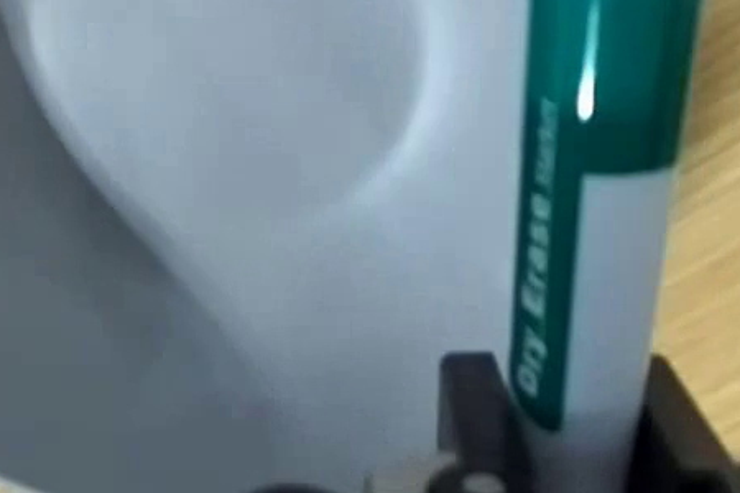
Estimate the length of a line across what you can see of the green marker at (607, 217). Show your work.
Real span ≈ 1.6 cm
Opposite edges: (518, 204), (667, 226)
Span in the image = √((667 − 518)² + (226 − 204)²) = 151 px
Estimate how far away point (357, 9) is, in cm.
26.7
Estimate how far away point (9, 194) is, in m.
0.277
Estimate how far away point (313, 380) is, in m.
0.286
